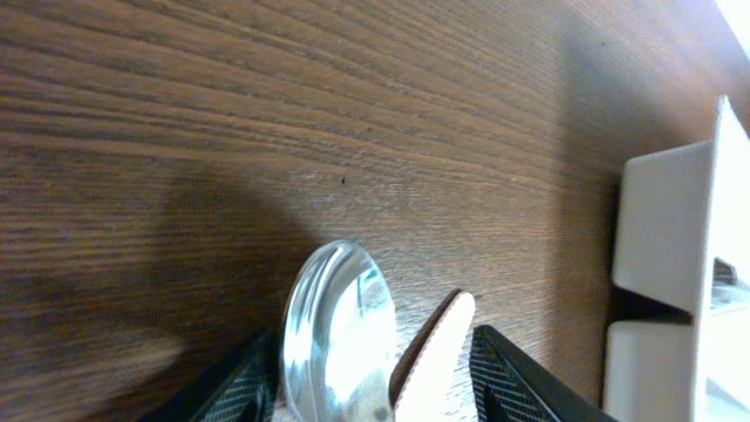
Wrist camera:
The distance from the fingertips to the spoon is 0.01 m.
